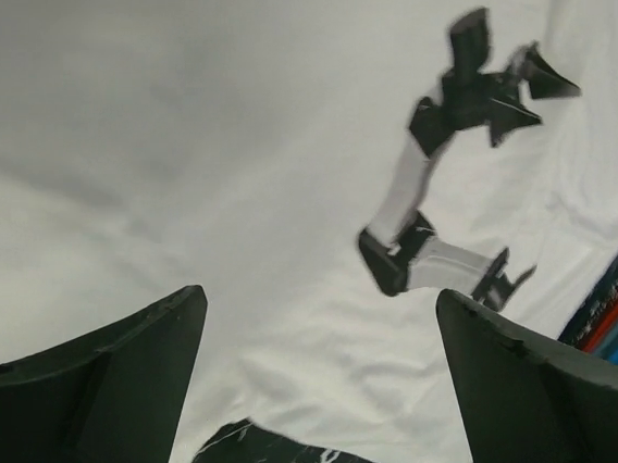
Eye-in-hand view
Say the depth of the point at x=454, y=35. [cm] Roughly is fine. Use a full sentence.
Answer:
The point at x=454, y=35 has a depth from the camera of 26 cm.
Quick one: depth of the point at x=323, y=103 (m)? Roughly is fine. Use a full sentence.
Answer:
The point at x=323, y=103 lies at roughly 0.23 m from the camera.
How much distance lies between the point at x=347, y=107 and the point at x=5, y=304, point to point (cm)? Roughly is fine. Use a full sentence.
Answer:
From the point at x=347, y=107 to the point at x=5, y=304 it is 19 cm.
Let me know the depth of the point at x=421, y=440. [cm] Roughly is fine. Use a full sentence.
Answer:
From the viewpoint of this photo, the point at x=421, y=440 is 44 cm away.
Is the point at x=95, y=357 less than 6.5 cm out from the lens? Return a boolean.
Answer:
false
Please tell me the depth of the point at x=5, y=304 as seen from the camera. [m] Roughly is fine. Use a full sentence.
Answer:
Looking through the camera, the point at x=5, y=304 is about 0.18 m away.
